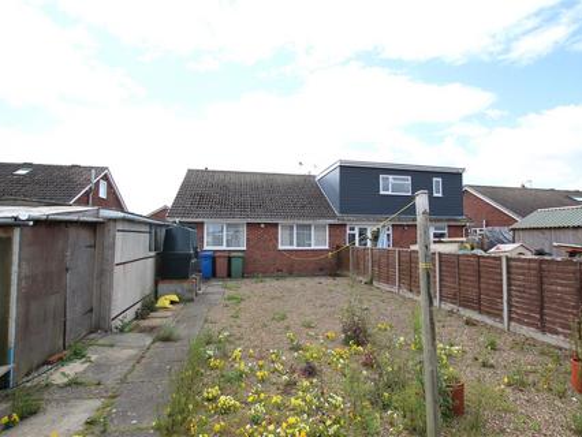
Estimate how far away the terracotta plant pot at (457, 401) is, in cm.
354.9
